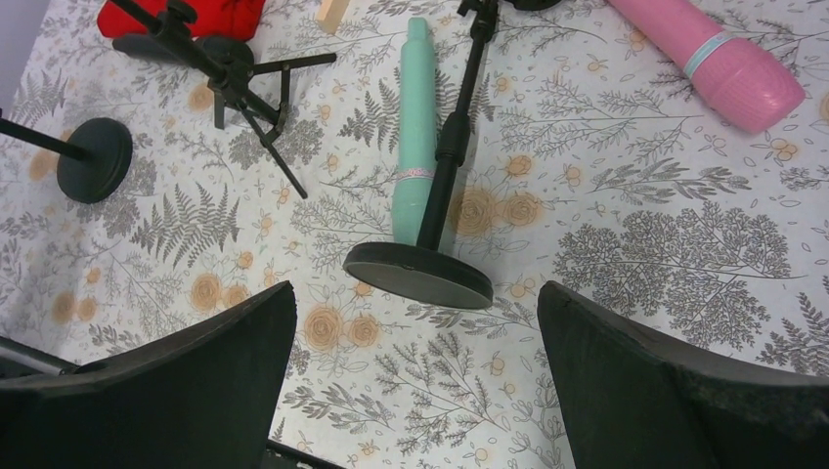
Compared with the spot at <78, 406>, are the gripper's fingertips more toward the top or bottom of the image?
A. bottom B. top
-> B
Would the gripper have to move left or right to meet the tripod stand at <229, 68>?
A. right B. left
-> B
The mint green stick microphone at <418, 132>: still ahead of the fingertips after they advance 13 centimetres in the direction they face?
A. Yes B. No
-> A
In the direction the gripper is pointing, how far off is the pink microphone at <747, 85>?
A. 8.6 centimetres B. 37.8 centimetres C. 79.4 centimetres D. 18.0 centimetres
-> D
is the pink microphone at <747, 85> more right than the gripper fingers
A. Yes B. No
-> A
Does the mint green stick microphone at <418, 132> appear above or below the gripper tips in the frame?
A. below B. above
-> B
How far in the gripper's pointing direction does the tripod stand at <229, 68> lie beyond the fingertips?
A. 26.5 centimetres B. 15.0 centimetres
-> A
